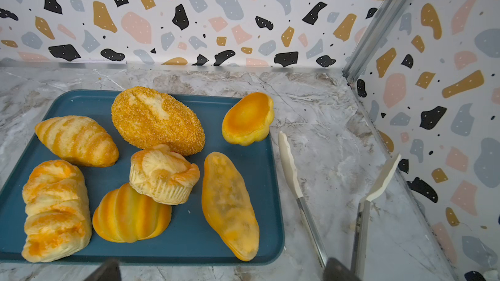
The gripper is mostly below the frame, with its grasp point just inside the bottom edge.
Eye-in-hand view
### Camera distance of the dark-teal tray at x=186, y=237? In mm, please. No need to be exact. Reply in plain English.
The camera is 272 millimeters from the dark-teal tray at x=186, y=237.

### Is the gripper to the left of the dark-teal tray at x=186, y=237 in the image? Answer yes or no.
no

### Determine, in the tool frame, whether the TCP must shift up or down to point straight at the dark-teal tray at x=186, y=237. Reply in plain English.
In the gripper's frame, the vertical direction toward the dark-teal tray at x=186, y=237 is down.

